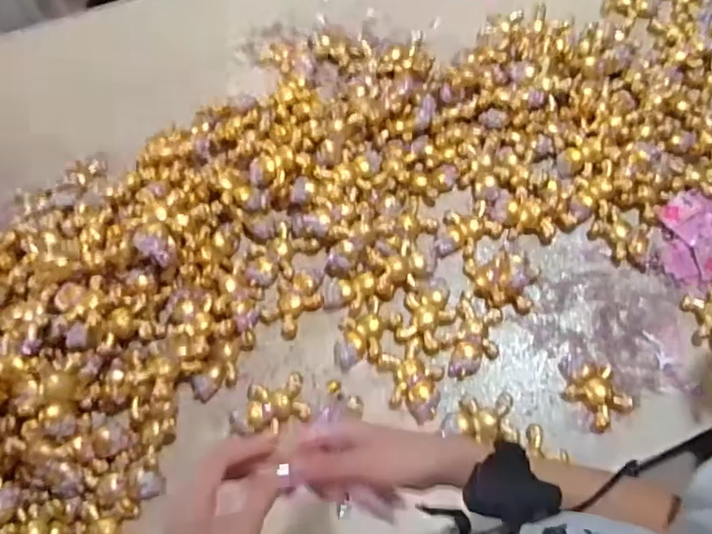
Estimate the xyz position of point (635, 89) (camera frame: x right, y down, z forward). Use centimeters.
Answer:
(49.8, -31.7, 96.8)

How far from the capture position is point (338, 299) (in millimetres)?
932

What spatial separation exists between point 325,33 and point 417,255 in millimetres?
528

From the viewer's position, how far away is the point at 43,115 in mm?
1132

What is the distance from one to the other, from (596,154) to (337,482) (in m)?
0.708

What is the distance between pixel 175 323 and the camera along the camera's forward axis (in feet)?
2.977

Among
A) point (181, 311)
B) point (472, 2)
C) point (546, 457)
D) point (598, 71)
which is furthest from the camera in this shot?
point (472, 2)

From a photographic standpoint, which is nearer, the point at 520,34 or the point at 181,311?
the point at 181,311

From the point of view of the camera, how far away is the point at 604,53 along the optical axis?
0.985 meters

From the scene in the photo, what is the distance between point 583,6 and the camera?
107.6 cm

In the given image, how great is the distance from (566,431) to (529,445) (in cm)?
6.1

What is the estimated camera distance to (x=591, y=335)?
860 millimetres

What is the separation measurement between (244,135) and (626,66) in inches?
27.15

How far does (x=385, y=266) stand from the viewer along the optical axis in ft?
2.986

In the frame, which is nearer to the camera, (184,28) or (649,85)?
(649,85)

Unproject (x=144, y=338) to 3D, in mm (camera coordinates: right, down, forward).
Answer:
(-301, 102, 902)

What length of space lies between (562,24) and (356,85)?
40.8 centimetres

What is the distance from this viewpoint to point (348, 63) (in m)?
1.088

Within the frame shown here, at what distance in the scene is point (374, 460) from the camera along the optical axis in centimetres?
47.4

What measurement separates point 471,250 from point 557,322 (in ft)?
0.588

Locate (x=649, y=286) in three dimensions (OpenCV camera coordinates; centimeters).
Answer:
(46.4, 3.2, 86.5)

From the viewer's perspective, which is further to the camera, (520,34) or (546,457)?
(520,34)

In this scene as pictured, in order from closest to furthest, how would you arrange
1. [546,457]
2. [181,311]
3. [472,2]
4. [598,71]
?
[546,457] → [181,311] → [598,71] → [472,2]
